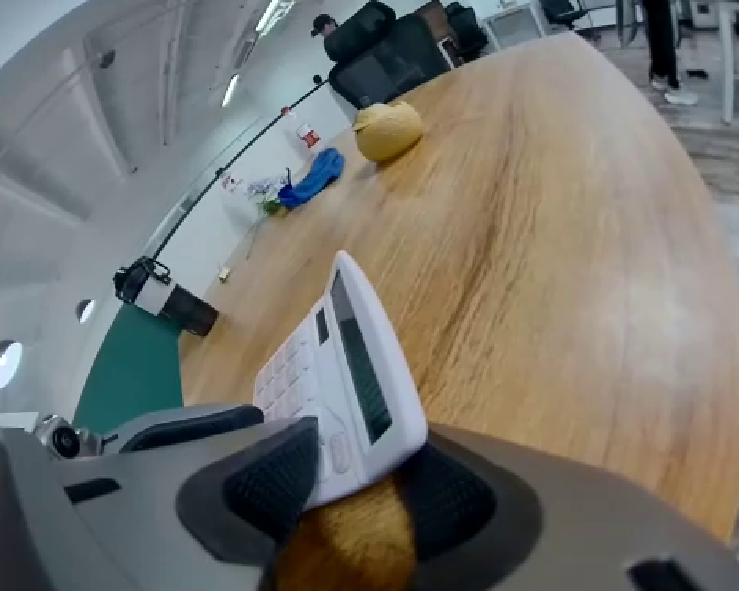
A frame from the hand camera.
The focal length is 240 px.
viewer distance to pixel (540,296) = 10.2 cm
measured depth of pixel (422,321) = 13.7 cm
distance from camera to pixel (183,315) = 38.3 cm
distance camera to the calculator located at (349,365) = 10.2 cm
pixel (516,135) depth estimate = 17.8 cm
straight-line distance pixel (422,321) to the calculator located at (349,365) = 5.5 cm
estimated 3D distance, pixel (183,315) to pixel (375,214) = 41.0 cm
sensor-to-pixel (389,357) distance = 8.9 cm
